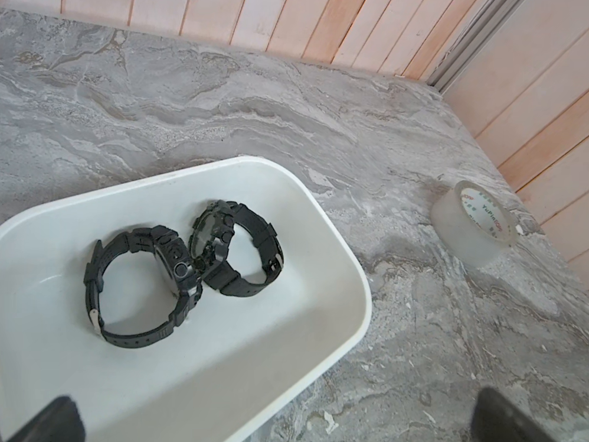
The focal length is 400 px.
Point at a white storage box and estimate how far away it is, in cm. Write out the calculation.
Location: (148, 435)
Edges: (66, 198), (249, 435)
Span in the image = √((249 − 66)² + (435 − 198)²) = 299 px
Real span ≈ 16.5 cm
Depth = focal length × real span / span in the image = 400 × 16.5 / 299 = 22.1 cm
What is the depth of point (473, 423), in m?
0.10
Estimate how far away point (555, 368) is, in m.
0.45
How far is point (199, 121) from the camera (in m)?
0.43
